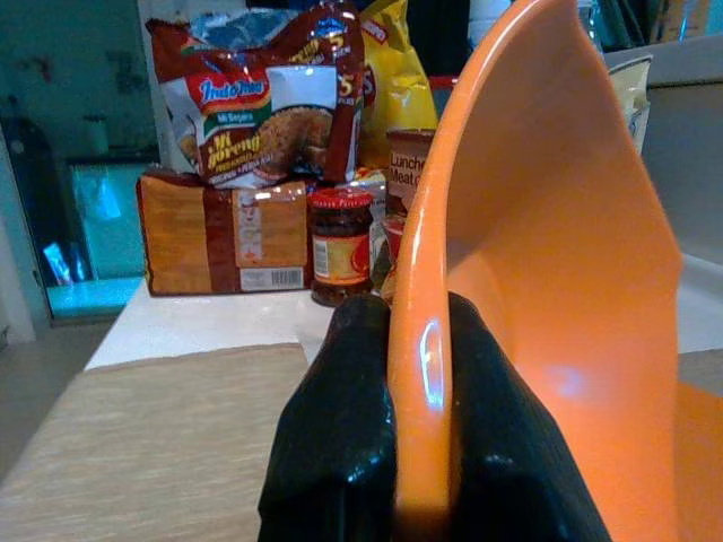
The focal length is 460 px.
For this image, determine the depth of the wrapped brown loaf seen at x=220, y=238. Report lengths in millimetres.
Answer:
Somewhere near 446 millimetres.
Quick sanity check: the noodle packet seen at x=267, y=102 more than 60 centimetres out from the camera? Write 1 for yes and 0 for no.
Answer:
0
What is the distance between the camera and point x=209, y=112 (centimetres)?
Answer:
About 41.6 centimetres.
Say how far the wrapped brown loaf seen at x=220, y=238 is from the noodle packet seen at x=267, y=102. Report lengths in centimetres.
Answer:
Straight line: 13.6 centimetres.
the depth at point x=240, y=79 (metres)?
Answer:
0.410 metres from the camera.
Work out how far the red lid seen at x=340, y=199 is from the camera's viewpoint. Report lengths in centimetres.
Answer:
It's 42.0 centimetres away.
